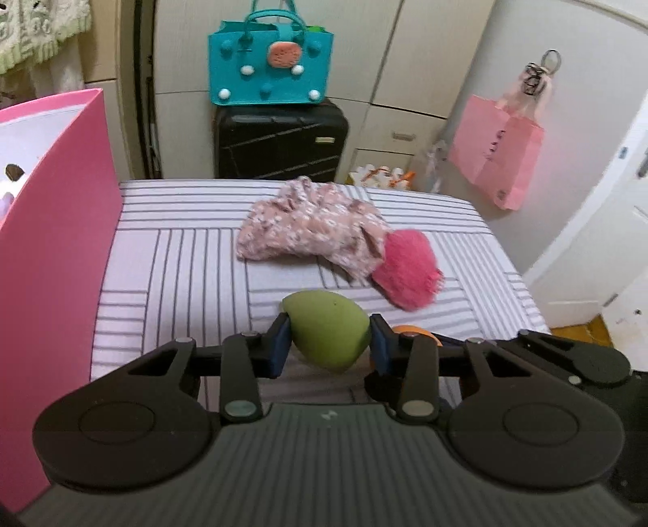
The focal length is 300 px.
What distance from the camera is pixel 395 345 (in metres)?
0.107

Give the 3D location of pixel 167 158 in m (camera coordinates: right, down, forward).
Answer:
(-0.524, -0.302, 0.866)

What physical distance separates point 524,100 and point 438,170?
45.9 cm

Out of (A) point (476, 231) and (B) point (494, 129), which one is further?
(B) point (494, 129)

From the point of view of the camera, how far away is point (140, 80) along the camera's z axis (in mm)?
499

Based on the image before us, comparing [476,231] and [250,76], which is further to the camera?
[250,76]

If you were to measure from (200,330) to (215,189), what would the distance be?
0.139 m

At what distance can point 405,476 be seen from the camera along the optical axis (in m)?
0.038

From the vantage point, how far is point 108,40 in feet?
1.897

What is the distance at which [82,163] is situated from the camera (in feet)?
0.426

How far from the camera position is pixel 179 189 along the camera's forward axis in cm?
24.8

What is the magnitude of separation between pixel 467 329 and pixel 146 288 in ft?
0.789

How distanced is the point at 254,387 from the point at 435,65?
1.089 metres

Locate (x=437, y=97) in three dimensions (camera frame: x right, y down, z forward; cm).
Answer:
(40.0, -55.3, 94.2)

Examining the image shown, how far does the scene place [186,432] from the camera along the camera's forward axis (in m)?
0.046

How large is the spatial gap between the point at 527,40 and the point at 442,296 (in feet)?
3.095

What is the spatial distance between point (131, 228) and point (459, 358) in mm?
239

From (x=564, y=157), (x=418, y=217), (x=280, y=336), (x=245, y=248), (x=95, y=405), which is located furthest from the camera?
(x=564, y=157)

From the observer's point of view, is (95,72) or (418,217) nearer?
(418,217)

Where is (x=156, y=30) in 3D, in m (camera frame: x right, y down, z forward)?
(-0.458, -0.589, 0.552)

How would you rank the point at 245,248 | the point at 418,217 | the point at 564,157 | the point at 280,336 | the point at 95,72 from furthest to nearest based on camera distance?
the point at 95,72
the point at 564,157
the point at 418,217
the point at 245,248
the point at 280,336

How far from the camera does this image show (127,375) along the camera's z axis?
0.200 feet

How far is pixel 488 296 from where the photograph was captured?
0.812ft
